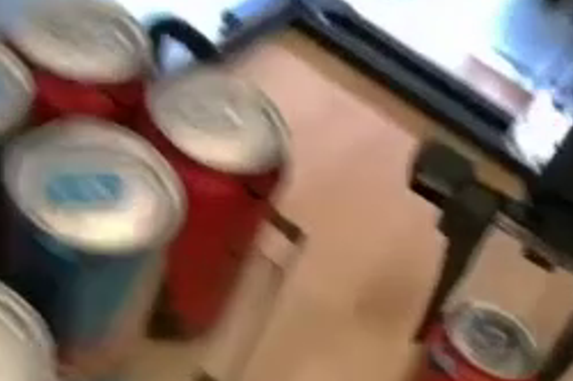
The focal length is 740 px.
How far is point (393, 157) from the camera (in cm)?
75.5
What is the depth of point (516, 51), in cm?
97.2
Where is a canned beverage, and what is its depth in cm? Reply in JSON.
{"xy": [95, 191], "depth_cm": 23.0}
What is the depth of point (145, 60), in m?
0.30
